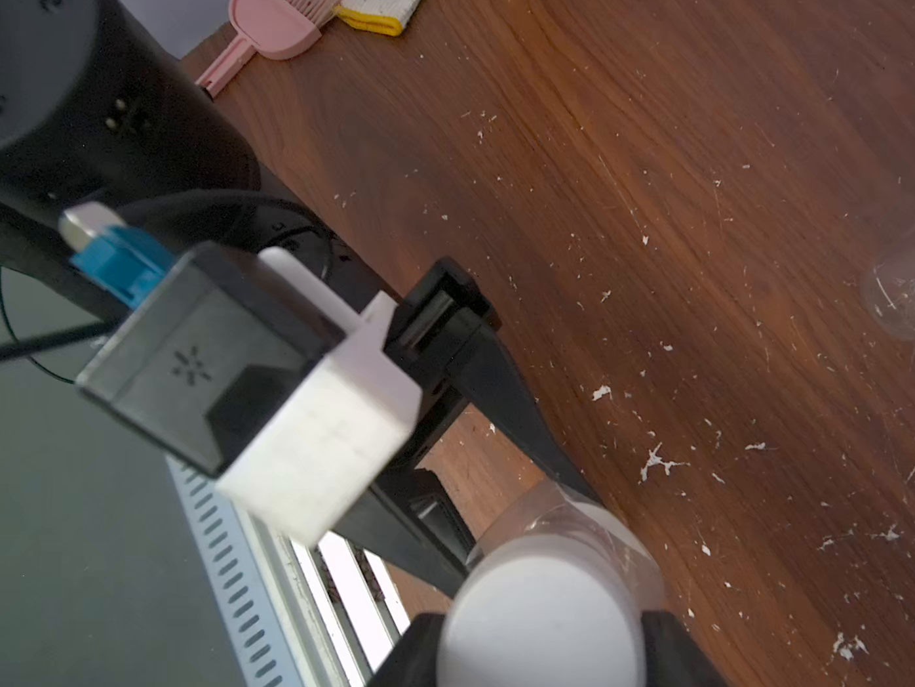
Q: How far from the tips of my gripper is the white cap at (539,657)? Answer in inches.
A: It's 0.7 inches.
